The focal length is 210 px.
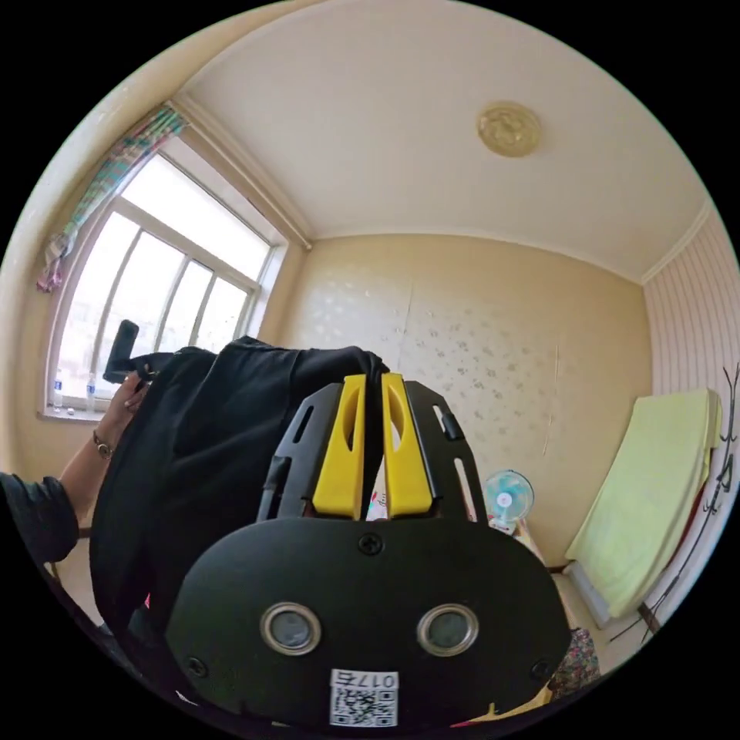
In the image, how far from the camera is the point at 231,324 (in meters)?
1.84

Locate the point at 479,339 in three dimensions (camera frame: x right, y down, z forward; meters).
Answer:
(0.942, -0.334, 1.689)

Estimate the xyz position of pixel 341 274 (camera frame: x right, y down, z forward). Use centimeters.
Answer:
(-29.0, -111.6, 213.9)

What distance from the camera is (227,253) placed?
1.59 m

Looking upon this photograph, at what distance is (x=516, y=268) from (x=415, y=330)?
4.036 ft

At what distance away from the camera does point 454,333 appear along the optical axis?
5.768ft

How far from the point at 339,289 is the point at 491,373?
1665mm

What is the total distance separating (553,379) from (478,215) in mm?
1665

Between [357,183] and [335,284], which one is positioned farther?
[335,284]

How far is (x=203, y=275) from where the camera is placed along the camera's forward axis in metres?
1.42

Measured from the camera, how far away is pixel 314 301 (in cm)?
218.0

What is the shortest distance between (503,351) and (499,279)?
2.348ft

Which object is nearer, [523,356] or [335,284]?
[523,356]

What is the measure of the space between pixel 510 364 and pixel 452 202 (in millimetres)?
1568

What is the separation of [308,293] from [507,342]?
6.705 ft

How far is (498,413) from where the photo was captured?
1.57 metres

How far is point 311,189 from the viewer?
1.55 m

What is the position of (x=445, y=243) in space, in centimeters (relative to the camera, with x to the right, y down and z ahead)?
(78.3, -138.1, 188.6)

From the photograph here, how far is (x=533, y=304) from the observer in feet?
5.15

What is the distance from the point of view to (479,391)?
1637 mm

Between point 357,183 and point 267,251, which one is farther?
point 267,251
